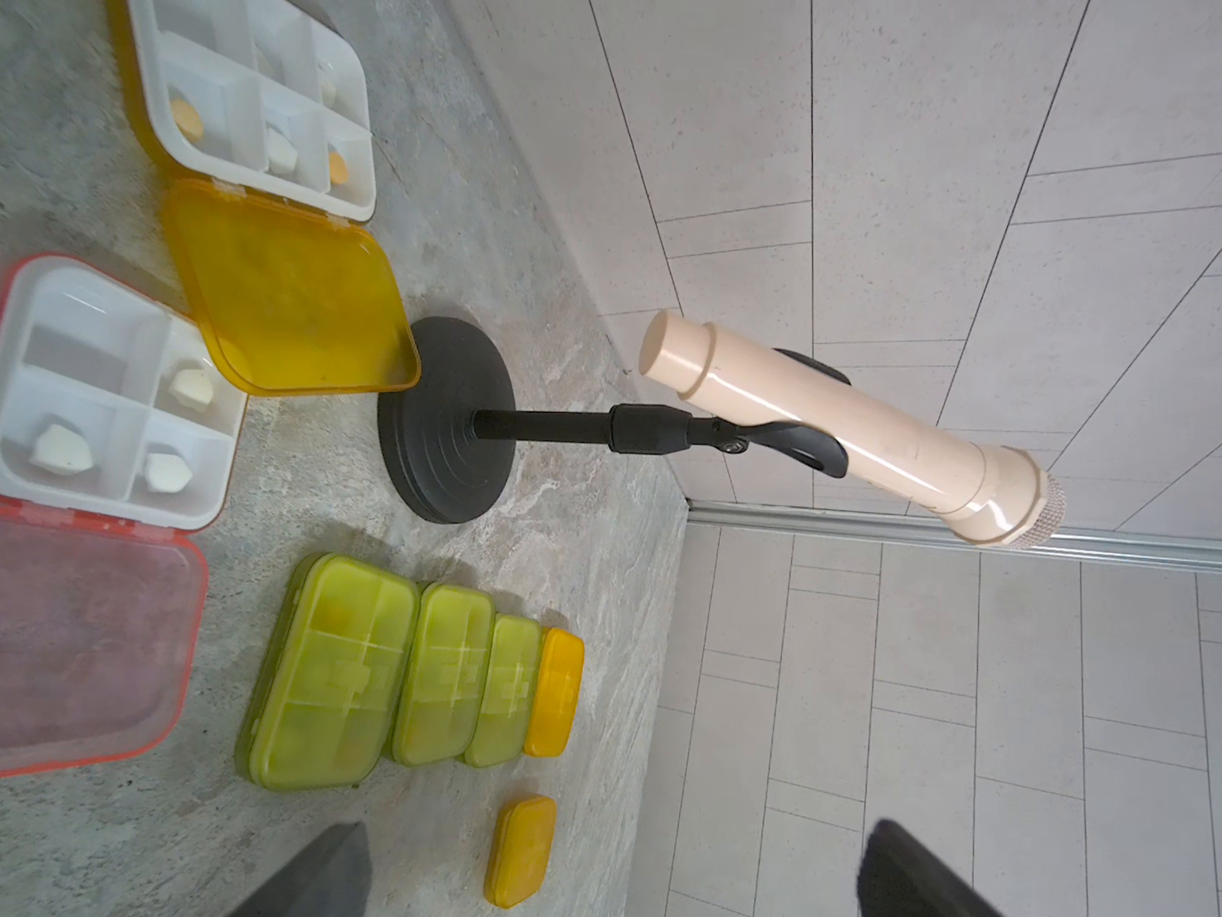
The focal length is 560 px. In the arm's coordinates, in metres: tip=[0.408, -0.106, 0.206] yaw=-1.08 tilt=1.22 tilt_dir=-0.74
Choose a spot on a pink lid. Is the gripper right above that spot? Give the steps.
Pink lid: at (46, 649)
Spot straight below the gripper: (11, 676)
Gap right in the image ≈ 0.008 m
Gap up in the image ≈ 0.005 m
Image right, in the arm's axes = (cos(yaw), sin(yaw)) = (cos(-1.08), sin(-1.08)) = (0.471, -0.882)
Image up, in the arm's axes = (-sin(yaw), cos(yaw)) = (0.882, 0.471)
Move = gap right · image right + gap up · image up = 0.008 · (0.471, -0.882) + 0.005 · (0.882, 0.471) = (0.008, -0.005) m
Target = tip + move = (0.408, -0.106) + (0.008, -0.005) = (0.416, -0.111) m
Distance to move = √(0.008² + (-0.005)²) = 0.009 m
Lined up (within 0.02 m)? 0.009 < 0.02, so yes
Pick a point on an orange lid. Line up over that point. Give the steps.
Orange lid: at (270, 259)
Spot straight below the gripper: (11, 676)
Gap right in the image ≈ 0.082 m
Gap up in the image ≈ 0.125 m
Image right, in the arm's axes = (cos(yaw), sin(yaw)) = (cos(-1.08), sin(-1.08)) = (0.471, -0.882)
Image up, in the arm's axes = (-sin(yaw), cos(yaw)) = (0.882, 0.471)
Move = gap right · image right + gap up · image up = 0.082 · (0.471, -0.882) + 0.125 · (0.882, 0.471) = (0.149, -0.013) m
Target = tip + move = (0.408, -0.106) + (0.149, -0.013) = (0.557, -0.119) m
Distance to move = √(0.149² + (-0.013)²) = 0.150 m
Already lined up (within 0.02 m)? 0.150 ≥ 0.02, so no
